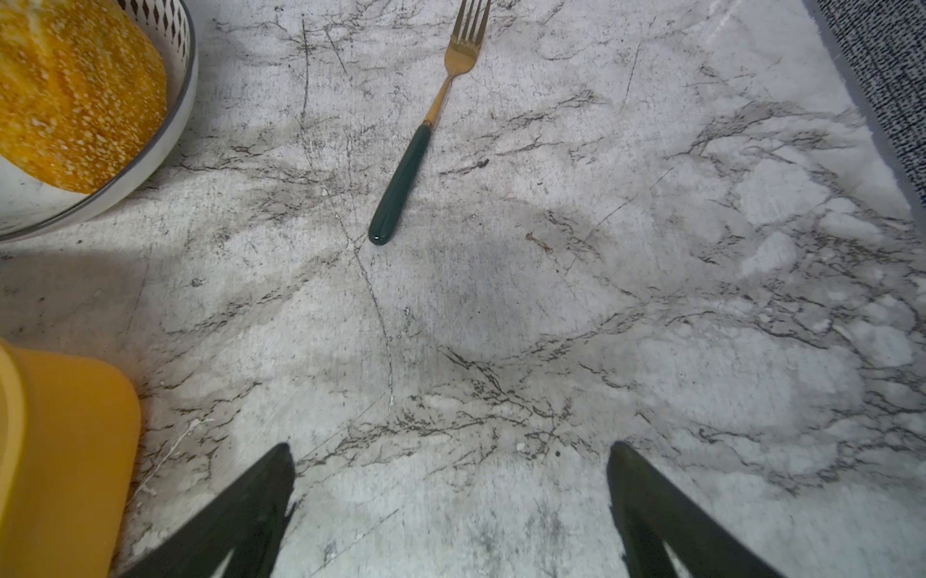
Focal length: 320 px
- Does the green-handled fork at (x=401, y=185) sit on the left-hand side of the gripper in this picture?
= Yes
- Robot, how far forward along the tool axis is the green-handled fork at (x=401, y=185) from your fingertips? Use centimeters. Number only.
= 15.1
